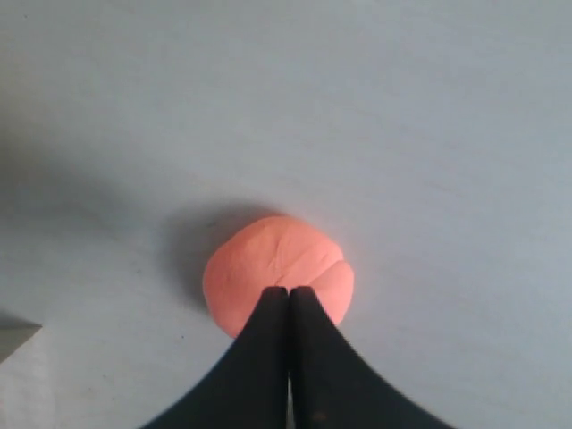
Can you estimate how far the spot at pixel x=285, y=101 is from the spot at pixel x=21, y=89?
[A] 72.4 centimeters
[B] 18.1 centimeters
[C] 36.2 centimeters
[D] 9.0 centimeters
[D] 9.0 centimeters
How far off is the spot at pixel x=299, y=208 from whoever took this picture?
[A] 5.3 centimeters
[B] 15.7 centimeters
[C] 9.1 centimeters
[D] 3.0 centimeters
[B] 15.7 centimeters
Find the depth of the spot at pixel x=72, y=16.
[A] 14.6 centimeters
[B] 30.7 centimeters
[A] 14.6 centimeters
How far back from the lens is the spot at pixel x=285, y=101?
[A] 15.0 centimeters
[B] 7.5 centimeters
[A] 15.0 centimeters
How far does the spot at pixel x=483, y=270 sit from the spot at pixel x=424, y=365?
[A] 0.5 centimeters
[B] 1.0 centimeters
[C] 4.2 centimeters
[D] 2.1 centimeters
[C] 4.2 centimeters
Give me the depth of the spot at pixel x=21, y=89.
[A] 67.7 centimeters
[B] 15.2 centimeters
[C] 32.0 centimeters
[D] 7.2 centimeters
[B] 15.2 centimeters
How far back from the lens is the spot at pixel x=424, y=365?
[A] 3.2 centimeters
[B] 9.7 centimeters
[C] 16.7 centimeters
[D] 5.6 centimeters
[C] 16.7 centimeters
